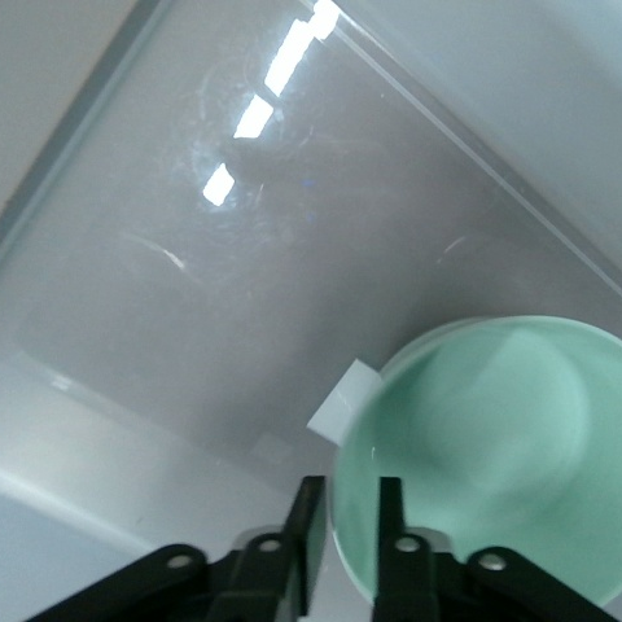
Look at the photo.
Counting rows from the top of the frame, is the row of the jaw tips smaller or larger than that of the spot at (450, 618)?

smaller

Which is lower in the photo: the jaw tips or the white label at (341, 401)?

the jaw tips

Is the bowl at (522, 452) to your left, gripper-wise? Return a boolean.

false

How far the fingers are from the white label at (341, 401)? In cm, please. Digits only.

5.1

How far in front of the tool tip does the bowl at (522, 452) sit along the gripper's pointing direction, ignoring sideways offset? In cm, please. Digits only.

4.1

